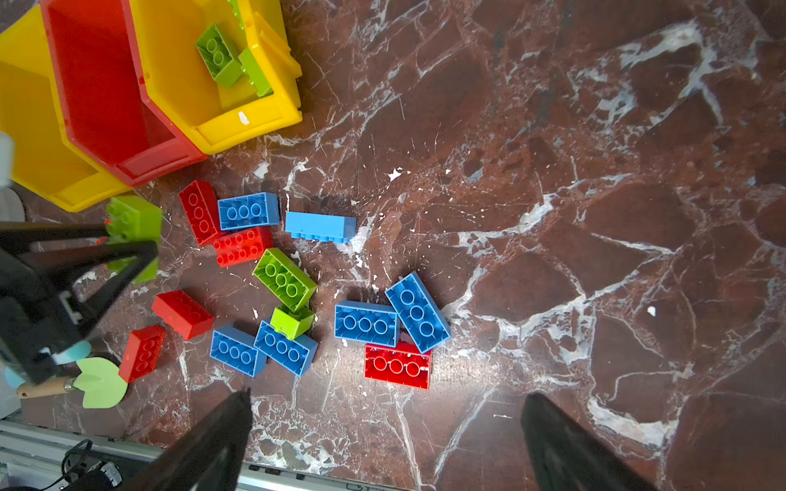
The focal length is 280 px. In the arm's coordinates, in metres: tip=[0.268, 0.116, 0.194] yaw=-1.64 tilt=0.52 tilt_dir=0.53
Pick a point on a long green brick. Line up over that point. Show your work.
Long green brick: pixel (285, 278)
Spot straight below the gripper: (437, 293)
Gap right in the picture ≈ -0.164 m
Gap up in the picture ≈ 0.010 m
Picture right, in the arm's axes = (cos(yaw), sin(yaw)) = (cos(-1.64), sin(-1.64)) = (-0.069, -0.998)
Picture up, in the arm's axes = (-sin(yaw), cos(yaw)) = (0.998, -0.069)
Move = gap right · picture right + gap up · picture up = -0.164 · (-0.069, -0.998) + 0.010 · (0.998, -0.069) = (0.021, 0.163) m
New position = tip + move = (0.268, 0.116) + (0.021, 0.163) = (0.289, 0.279) m
Length of the move = √(0.021² + 0.163²) = 0.164 m
Lined up to begin with (within 0.02 m)? 0.164 ≥ 0.02, so no
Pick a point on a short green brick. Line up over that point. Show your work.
Short green brick: pixel (292, 320)
Spot straight below the gripper: (437, 293)
Gap right in the picture ≈ -0.143 m
Gap up in the picture ≈ -0.028 m
Picture right, in the arm's axes = (cos(yaw), sin(yaw)) = (cos(-1.64), sin(-1.64)) = (-0.069, -0.998)
Picture up, in the arm's axes = (-sin(yaw), cos(yaw)) = (0.998, -0.069)
Move = gap right · picture right + gap up · picture up = -0.143 · (-0.069, -0.998) + (-0.028) · (0.998, -0.069) = (-0.018, 0.145) m
New position = tip + move = (0.268, 0.116) + (-0.018, 0.145) = (0.250, 0.261) m
Length of the move = √((-0.018)² + 0.145²) = 0.146 m
Lined up to begin with (within 0.02 m)? 0.146 ≥ 0.02, so no
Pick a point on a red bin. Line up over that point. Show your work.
Red bin: pixel (158, 163)
Spot straight below the gripper: (437, 293)
Gap right in the picture ≈ -0.308 m
Gap up in the picture ≈ 0.130 m
Picture right, in the arm's axes = (cos(yaw), sin(yaw)) = (cos(-1.64), sin(-1.64)) = (-0.069, -0.998)
Picture up, in the arm's axes = (-sin(yaw), cos(yaw)) = (0.998, -0.069)
Move = gap right · picture right + gap up · picture up = -0.308 · (-0.069, -0.998) + 0.130 · (0.998, -0.069) = (0.151, 0.298) m
New position = tip + move = (0.268, 0.116) + (0.151, 0.298) = (0.419, 0.414) m
Length of the move = √(0.151² + 0.298²) = 0.334 m
Lined up to begin with (within 0.02 m)? 0.334 ≥ 0.02, so no
